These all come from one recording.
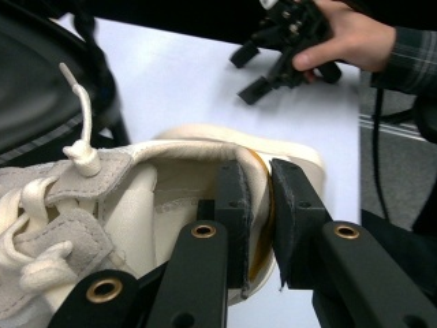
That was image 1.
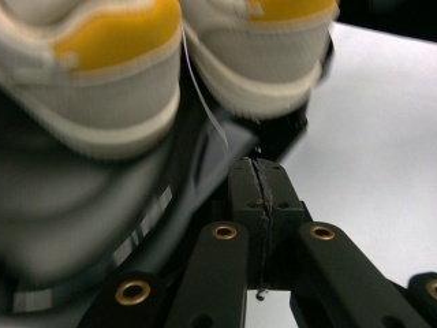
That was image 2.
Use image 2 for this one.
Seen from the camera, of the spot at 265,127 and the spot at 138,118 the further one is the spot at 265,127.
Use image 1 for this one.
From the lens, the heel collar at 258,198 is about 0.10m away.
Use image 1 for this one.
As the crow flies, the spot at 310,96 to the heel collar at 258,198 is 0.34m.
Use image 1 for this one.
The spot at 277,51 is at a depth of 0.46m.
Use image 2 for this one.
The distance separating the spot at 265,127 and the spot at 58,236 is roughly 0.22m.
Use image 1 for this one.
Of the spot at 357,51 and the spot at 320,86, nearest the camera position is the spot at 357,51.
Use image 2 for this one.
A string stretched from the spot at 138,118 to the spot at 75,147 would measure 0.03m.
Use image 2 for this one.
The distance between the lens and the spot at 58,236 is 0.13m.
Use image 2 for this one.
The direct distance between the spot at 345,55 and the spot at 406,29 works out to 0.13m.
